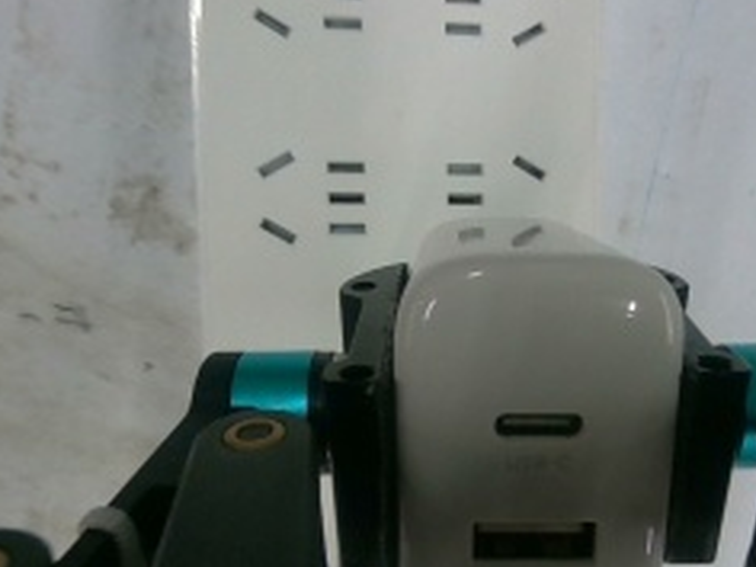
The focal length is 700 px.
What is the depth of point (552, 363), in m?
0.082
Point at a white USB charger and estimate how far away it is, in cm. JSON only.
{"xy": [526, 472], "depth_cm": 8.5}
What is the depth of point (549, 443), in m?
0.084
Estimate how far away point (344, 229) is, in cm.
14.7
